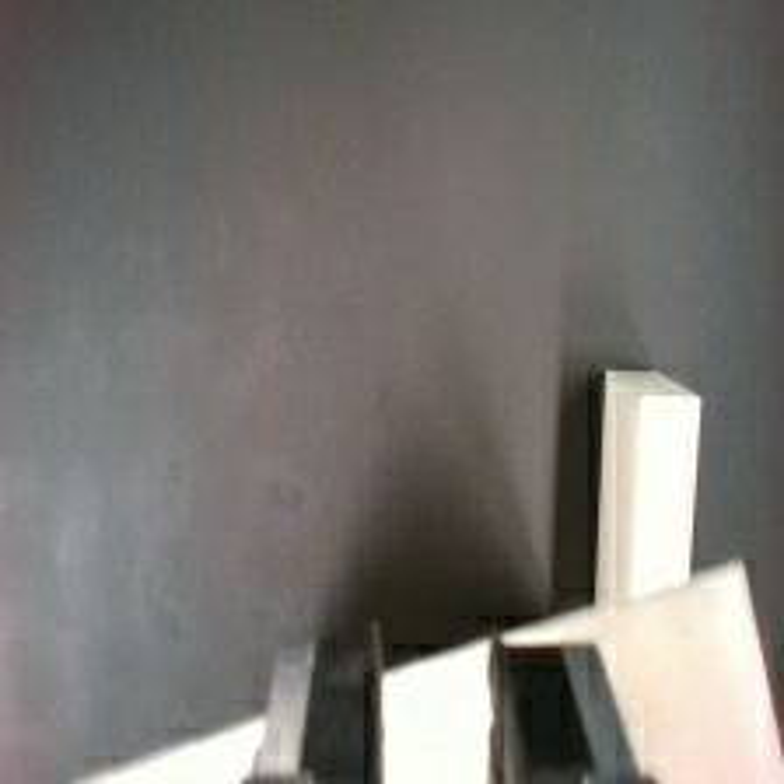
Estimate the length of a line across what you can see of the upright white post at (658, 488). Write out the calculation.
True span: about 3.3 cm
Opposite edges: (600, 487), (694, 490)
Apparent span = sqrt((694 - 600)^2 + (490 - 487)^2) = 94 px
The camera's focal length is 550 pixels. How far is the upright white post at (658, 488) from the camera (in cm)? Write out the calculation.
Depth = focal length * true span / apparent span = 550 * 3.3 / 94 = 19.3 cm
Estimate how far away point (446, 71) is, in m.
0.20
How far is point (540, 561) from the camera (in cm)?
22.3
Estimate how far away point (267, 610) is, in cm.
22.0
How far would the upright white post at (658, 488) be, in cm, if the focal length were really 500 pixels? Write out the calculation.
Depth = focal length * true span / apparent span = 500 * 3.3 / 94 = 17.6 cm
